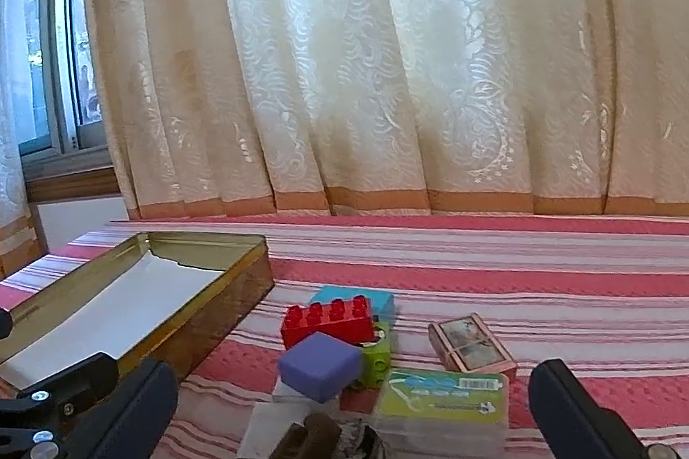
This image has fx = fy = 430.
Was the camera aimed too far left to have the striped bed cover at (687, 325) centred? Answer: yes
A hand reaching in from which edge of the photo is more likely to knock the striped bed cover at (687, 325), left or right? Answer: right
